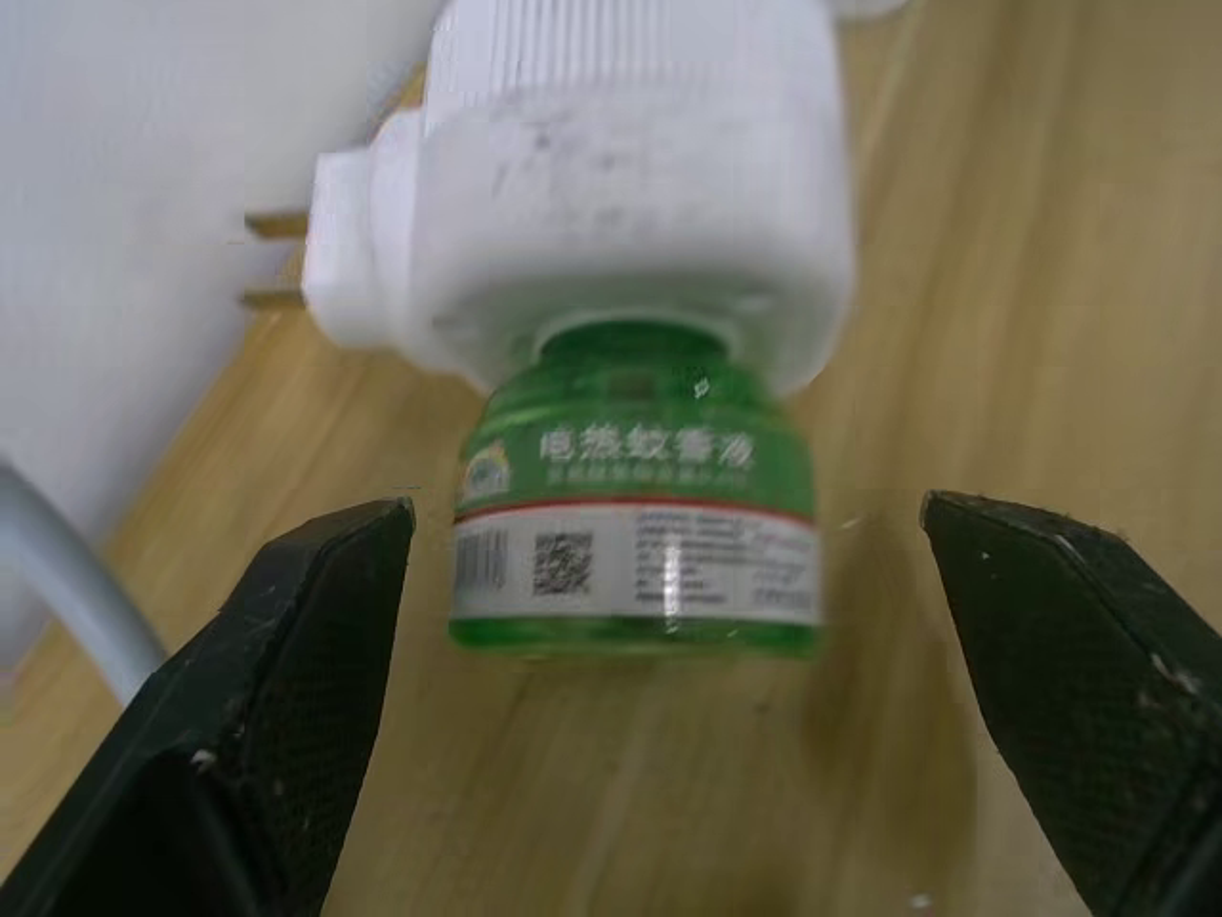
Width across the green bottle, please. Report lengths in centimetres. Just the number.

4.1

